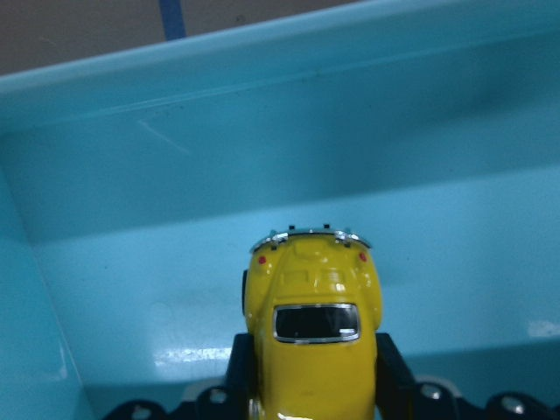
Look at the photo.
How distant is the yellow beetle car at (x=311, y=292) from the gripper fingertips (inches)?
1.9in away.
